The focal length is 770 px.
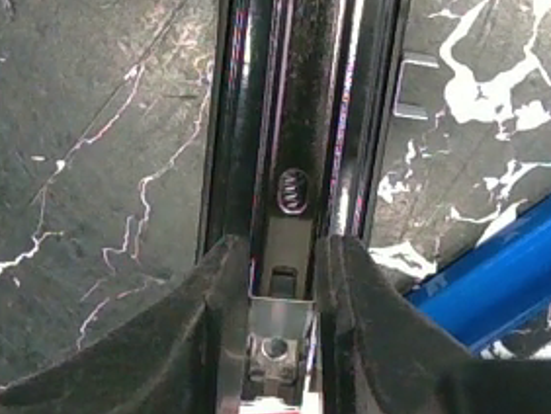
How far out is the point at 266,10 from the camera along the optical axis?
0.483 feet

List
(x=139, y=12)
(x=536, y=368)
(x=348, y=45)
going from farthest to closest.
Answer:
(x=139, y=12) → (x=348, y=45) → (x=536, y=368)

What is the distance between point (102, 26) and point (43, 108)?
2.5cm

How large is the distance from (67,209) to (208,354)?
0.314ft

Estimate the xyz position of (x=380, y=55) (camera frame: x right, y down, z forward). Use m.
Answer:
(0.021, -0.031, 0.154)

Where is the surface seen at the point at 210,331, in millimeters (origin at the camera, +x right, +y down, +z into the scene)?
(-9, 17, 108)

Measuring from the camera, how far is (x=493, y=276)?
18.2 cm

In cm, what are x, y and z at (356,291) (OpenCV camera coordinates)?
(1.2, 1.2, 11.1)

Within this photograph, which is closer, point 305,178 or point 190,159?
point 305,178

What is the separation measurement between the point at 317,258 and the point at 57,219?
0.245 feet

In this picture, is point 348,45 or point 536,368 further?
point 348,45

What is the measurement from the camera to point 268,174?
153 mm

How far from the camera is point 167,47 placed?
173 millimetres

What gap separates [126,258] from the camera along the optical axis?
0.649 ft

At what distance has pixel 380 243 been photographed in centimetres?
18.9

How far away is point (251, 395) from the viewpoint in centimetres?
18.9

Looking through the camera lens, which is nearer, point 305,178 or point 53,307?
point 305,178

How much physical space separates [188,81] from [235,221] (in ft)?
0.115

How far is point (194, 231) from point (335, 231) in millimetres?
46

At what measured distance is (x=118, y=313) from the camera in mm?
205

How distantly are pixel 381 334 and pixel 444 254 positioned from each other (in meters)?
0.101

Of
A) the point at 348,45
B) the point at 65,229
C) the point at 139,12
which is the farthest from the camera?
the point at 65,229

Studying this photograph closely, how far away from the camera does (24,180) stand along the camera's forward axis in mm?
190
